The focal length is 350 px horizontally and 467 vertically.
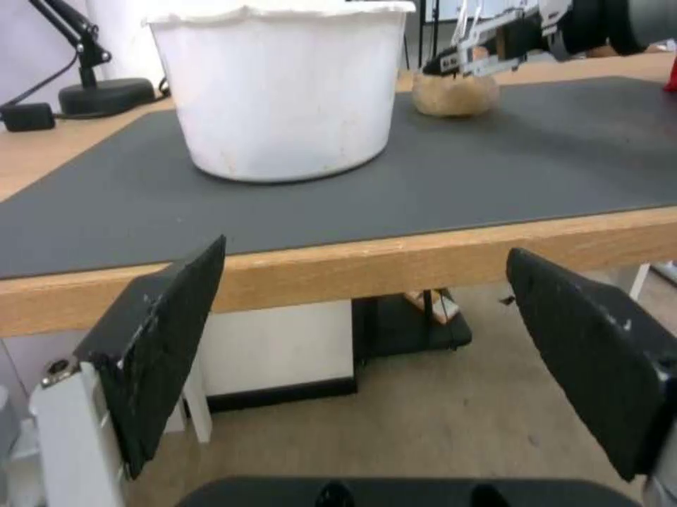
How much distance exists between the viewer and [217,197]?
0.922 feet

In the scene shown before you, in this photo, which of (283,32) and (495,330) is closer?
(283,32)

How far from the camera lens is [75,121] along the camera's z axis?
530 mm

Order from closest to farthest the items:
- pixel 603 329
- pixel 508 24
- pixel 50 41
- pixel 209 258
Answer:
pixel 603 329 < pixel 209 258 < pixel 508 24 < pixel 50 41

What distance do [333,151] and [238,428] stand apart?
0.977 metres

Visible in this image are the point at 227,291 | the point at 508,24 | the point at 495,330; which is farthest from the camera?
the point at 495,330

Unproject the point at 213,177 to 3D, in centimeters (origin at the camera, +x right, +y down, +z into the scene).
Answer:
(-11.5, -5.4, 31.4)

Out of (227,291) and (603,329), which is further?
(227,291)

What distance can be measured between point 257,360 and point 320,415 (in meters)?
0.243

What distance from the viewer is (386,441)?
1.028 meters

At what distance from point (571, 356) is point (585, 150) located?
1.011 feet

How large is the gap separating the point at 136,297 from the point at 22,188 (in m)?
0.333

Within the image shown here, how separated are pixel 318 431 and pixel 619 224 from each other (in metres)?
0.971

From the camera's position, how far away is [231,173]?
28.3 centimetres

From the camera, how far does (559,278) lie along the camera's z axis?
0.096 meters

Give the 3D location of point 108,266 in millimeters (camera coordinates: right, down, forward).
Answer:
(-149, 5, 219)

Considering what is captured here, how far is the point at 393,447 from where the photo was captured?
1.017 metres

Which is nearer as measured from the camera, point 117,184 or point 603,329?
point 603,329

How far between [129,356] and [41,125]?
587 mm

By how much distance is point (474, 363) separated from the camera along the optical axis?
1.232 meters

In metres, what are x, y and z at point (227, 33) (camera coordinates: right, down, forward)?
(-0.075, -0.112, 0.229)

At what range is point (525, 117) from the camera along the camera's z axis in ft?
1.378

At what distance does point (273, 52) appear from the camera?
23.6 centimetres
